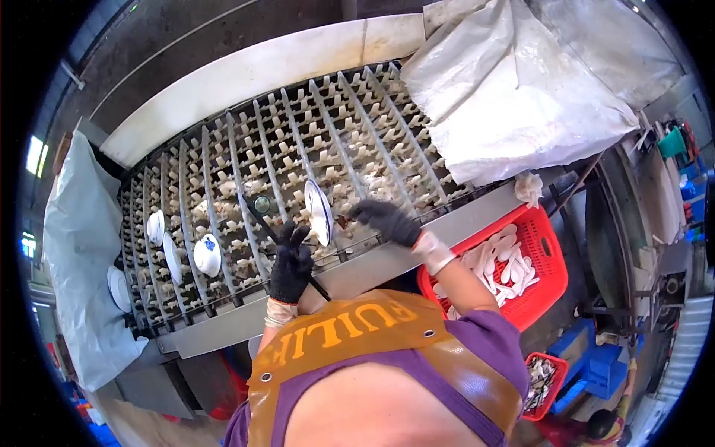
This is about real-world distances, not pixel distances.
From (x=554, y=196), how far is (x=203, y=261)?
197.8 cm

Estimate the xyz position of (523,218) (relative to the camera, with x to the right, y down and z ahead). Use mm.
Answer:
(559, -11, 725)

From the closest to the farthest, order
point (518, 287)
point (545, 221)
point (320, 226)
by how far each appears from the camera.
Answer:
point (320, 226), point (545, 221), point (518, 287)

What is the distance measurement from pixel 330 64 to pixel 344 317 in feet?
2.338

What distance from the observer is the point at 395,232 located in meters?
0.401

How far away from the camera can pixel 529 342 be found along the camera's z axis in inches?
51.72

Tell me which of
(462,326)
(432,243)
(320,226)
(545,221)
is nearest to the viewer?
(462,326)

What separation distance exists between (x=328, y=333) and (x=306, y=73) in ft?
2.371

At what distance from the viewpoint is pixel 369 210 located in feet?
1.390

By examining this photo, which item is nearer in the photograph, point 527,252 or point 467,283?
point 467,283

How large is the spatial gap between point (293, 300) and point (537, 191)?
2.383 ft

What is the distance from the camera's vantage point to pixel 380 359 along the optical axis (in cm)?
18.3

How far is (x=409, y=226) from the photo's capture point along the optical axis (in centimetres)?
40.1

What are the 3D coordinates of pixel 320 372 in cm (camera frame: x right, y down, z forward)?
(-5.0, 14.0, 17.5)

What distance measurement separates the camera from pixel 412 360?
17.9 centimetres

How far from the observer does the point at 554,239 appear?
622 millimetres

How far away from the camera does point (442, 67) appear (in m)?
0.609

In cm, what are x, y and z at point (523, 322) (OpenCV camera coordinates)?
(50.5, 34.1, 59.8)

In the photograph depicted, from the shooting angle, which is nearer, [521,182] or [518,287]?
[521,182]

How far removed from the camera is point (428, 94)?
65.2 centimetres

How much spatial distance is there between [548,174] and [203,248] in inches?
50.78

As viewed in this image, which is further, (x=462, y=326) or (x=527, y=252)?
(x=527, y=252)

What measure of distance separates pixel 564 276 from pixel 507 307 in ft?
0.839
